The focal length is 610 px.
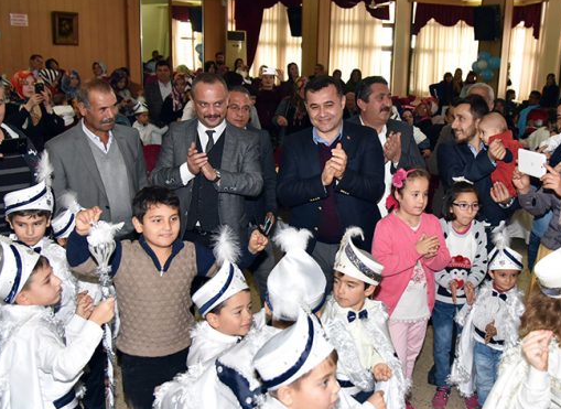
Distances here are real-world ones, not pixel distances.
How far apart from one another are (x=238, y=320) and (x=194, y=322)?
1.49 feet

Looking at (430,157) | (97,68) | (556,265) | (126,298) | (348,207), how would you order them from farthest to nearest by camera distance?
(97,68)
(430,157)
(348,207)
(126,298)
(556,265)

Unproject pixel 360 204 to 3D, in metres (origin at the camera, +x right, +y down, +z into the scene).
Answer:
(0.41, 0.00, 3.12)

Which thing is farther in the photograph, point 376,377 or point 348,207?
point 348,207

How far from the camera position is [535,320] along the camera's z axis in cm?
217

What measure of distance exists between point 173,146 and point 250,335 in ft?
4.61

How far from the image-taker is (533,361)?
195 centimetres

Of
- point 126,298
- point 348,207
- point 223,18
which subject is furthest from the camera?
point 223,18

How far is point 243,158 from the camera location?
10.8 ft

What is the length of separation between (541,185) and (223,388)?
2.29 metres

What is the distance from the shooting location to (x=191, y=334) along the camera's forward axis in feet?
8.13

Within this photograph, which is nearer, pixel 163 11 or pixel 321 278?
pixel 321 278

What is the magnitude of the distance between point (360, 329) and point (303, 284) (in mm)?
407

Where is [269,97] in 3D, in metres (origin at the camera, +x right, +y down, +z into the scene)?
(-0.18, -1.71, 9.71)

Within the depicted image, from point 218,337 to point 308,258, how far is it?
1.52 ft

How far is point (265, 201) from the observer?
363 cm

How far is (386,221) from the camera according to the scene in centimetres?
301

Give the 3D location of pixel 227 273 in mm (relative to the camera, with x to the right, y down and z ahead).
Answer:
(-200, 263, 2322)

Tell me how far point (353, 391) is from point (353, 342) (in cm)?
19

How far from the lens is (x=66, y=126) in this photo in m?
5.68

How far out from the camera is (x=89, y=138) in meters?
3.28

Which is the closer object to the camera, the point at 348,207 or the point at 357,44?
the point at 348,207

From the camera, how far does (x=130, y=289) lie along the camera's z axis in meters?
2.57
